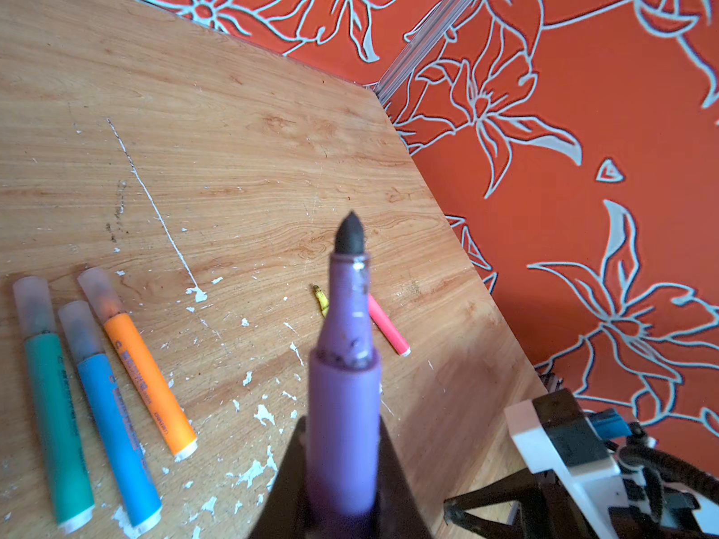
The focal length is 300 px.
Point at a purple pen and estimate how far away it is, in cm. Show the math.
Pixel: (345, 369)
Edges: (309, 373), (380, 376)
Span in the image = sqrt((380 - 309)^2 + (376 - 373)^2) = 71 px
Real span ≈ 1.4 cm
Depth = focal length * real span / span in the image = 300 * 1.4 / 71 = 5.9 cm
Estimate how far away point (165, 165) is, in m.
0.292
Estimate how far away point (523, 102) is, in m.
0.597
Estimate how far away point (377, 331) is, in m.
0.367
